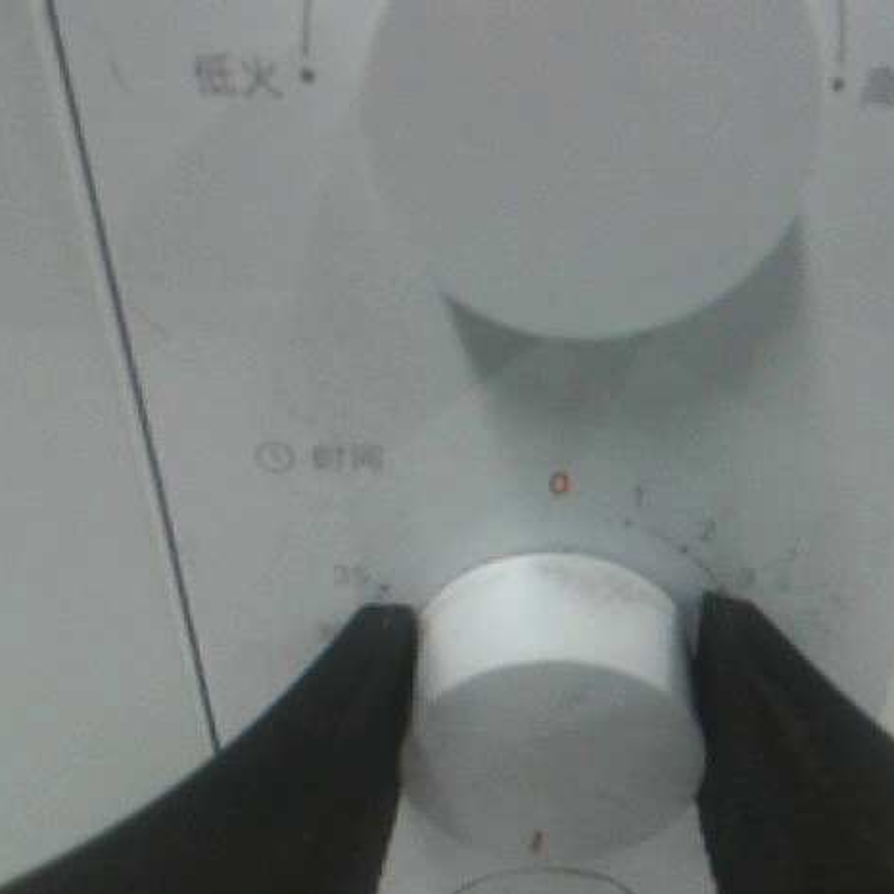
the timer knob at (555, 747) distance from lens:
11.0 cm
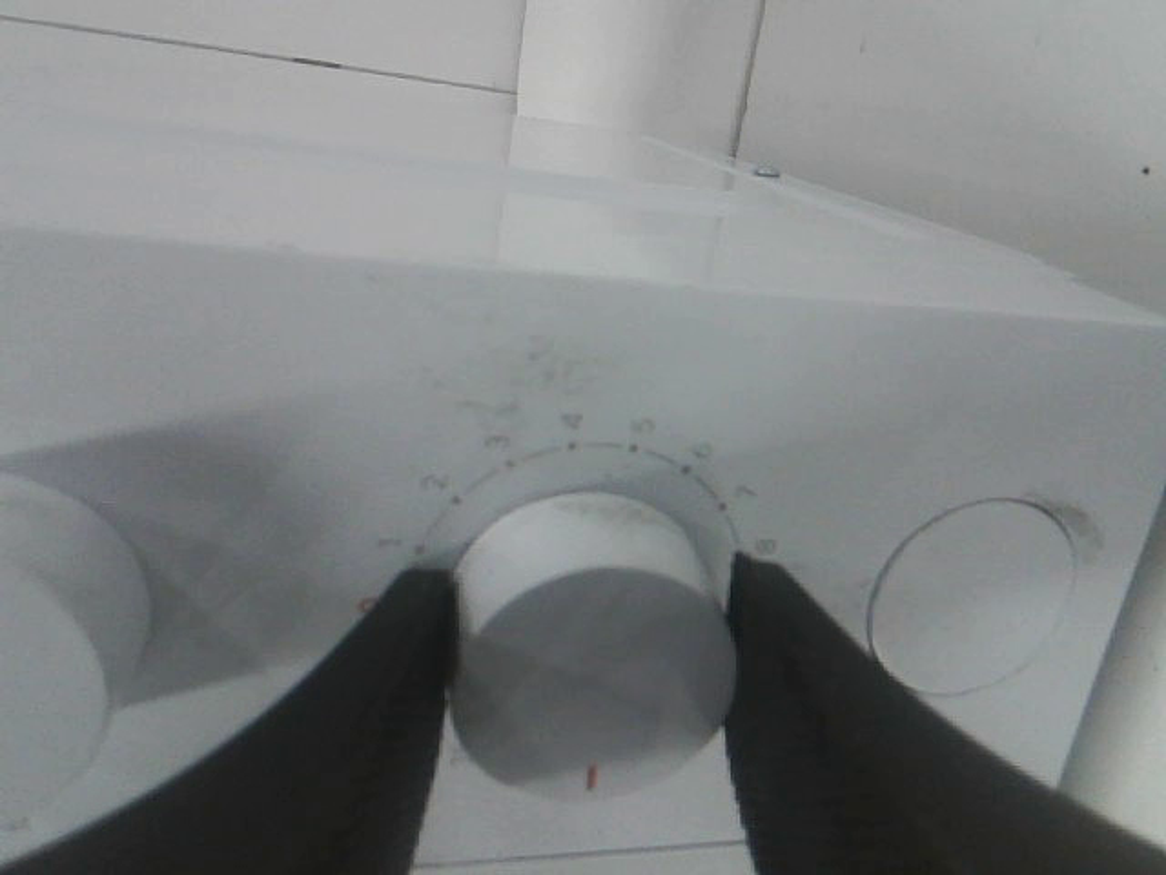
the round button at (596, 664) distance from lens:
10.8 cm
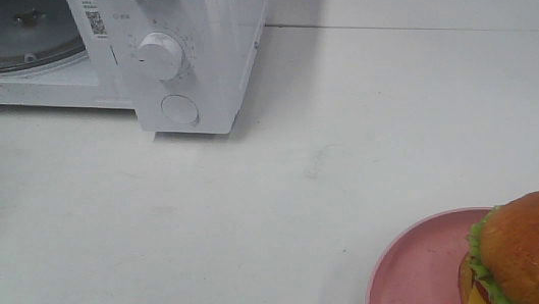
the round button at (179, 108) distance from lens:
50.0 cm
